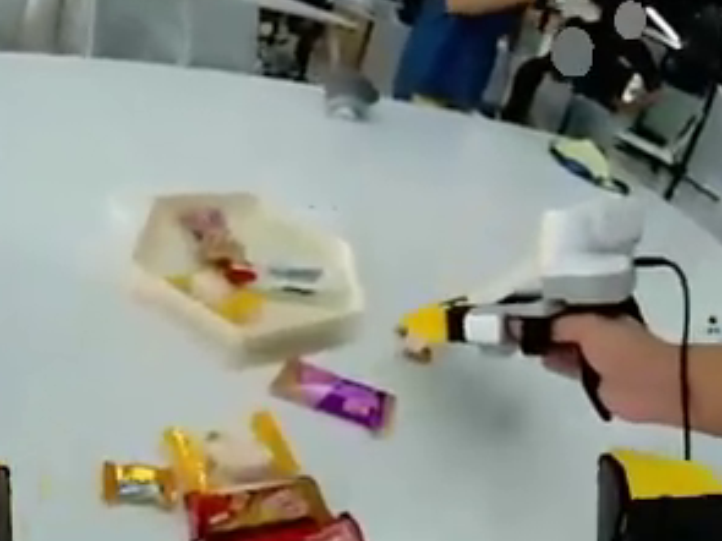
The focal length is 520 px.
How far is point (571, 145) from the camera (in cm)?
145.5
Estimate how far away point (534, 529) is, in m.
0.29
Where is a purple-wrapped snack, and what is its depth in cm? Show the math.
Pixel: (299, 383)
Edge pixels: (281, 375), (391, 416)
Apparent span = sqrt((391 - 281)^2 + (416 - 375)^2) = 117 px
True span: about 8.6 cm
Distance from the camera = focal length * true span / apparent span = 520 * 8.6 / 117 = 38.2 cm
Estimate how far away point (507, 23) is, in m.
1.54
